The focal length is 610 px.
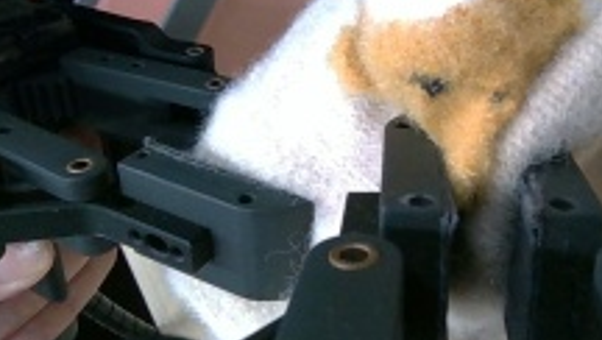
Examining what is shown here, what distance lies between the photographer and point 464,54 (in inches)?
3.53

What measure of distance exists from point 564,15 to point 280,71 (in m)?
0.070

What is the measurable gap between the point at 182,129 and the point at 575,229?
0.402 feet

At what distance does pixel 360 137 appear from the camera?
0.421ft

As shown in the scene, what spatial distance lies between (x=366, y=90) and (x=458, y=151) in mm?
28

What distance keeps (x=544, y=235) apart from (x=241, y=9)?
0.208 metres

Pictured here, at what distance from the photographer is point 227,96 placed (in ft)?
0.511

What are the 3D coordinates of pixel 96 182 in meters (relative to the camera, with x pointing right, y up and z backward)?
(-0.041, -0.002, -0.133)

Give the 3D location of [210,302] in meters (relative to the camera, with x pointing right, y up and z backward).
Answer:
(-0.020, -0.031, -0.151)

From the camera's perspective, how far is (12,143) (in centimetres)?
14.3

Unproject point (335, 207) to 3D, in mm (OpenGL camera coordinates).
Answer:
(8, -8, -135)

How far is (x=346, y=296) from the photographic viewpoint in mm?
64

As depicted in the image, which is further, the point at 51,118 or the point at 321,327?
the point at 51,118

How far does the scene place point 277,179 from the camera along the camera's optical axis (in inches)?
5.42

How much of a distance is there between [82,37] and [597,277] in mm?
170

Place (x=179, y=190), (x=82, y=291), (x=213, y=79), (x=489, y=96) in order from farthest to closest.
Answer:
(x=82, y=291) > (x=213, y=79) > (x=179, y=190) > (x=489, y=96)

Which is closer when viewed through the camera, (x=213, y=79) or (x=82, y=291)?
(x=213, y=79)

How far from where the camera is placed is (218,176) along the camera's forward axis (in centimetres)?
13.0

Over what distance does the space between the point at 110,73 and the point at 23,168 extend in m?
0.044

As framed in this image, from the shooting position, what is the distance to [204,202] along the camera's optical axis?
0.409 ft

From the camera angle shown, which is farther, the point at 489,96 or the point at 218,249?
the point at 218,249

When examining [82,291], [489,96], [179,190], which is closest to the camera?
[489,96]

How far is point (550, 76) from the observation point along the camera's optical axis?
8.9 cm
